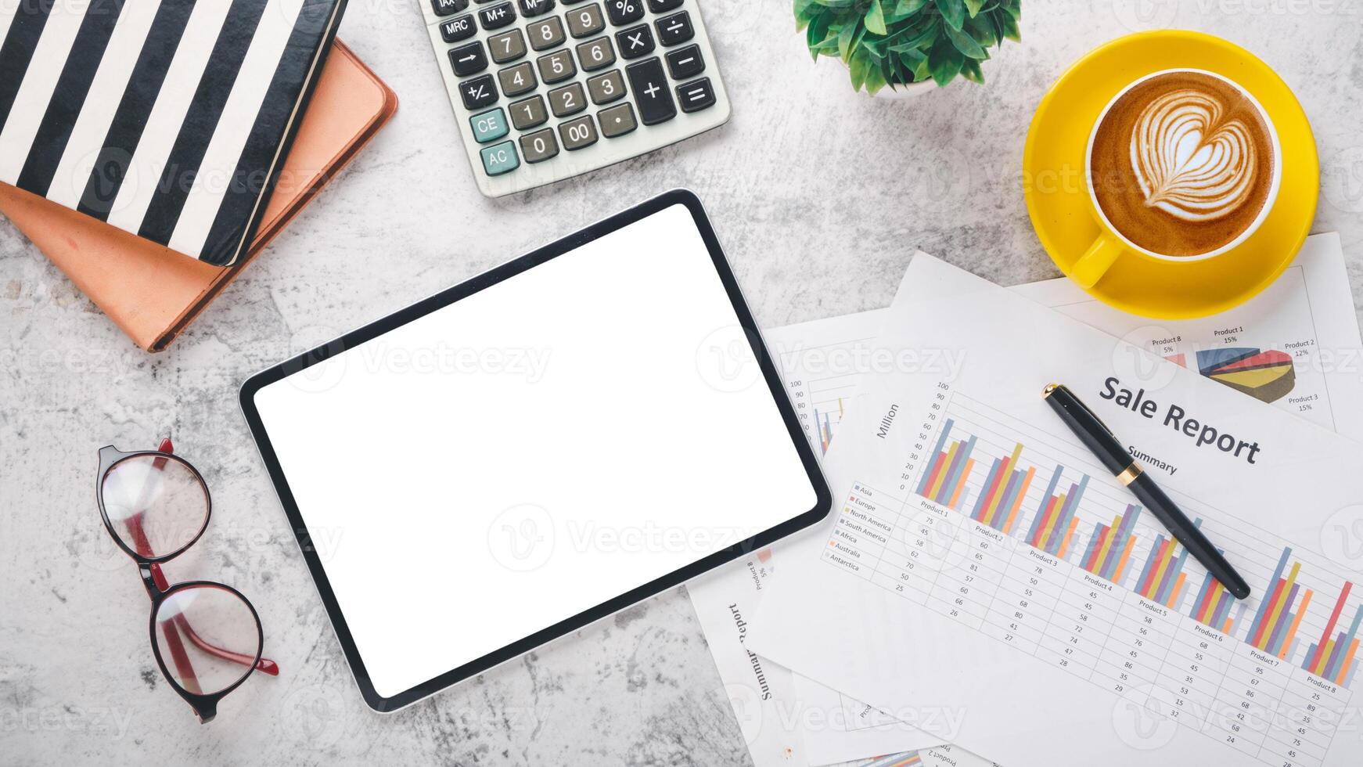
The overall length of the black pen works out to 14.2 cm.
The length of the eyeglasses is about 13.2 cm.
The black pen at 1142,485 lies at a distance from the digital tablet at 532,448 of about 30.0 cm.
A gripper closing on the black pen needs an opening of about 1.0 cm.
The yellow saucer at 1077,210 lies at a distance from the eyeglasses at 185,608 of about 48.4 cm.
